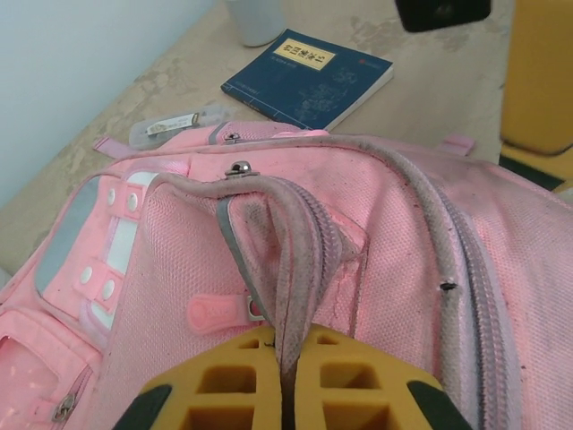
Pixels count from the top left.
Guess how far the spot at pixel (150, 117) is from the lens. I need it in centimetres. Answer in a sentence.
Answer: The depth is 49.8 centimeters.
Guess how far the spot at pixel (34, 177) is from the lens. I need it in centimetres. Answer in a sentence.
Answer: The depth is 49.3 centimeters.
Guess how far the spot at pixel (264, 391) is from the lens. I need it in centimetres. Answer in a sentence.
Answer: The depth is 6.1 centimeters.
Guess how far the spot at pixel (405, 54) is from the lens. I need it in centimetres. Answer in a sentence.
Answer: The depth is 41.8 centimeters.
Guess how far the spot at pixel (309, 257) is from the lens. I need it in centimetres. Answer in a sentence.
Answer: The depth is 8.0 centimeters.
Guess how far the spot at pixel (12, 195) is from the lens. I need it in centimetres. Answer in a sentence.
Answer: The depth is 53.4 centimeters.
